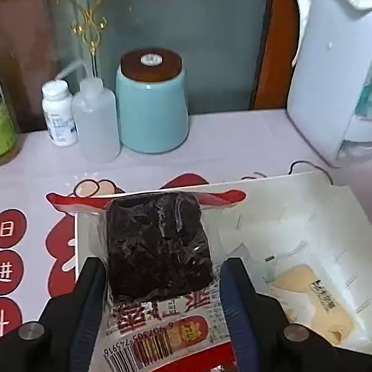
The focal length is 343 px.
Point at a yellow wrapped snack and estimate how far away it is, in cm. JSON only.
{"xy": [314, 302], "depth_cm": 32.6}
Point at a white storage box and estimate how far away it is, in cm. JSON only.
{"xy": [367, 61], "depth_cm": 35.1}
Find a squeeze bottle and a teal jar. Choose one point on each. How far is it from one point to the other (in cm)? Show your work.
Squeeze bottle: at (94, 121), depth ≈ 46.0 cm
Teal jar: at (153, 102), depth ≈ 45.6 cm
Offset across the image ≈ 8.4 cm
Depth offset = 46.0 - 45.6 = 0.4 cm
Straight-line distance = sqrt(offset across the image^2 + depth offset^2) = sqrt(8.4^2 + 0.4^2) = 8.4 cm
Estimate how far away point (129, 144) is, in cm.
51.7
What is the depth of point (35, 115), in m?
0.579
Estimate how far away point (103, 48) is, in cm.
51.4
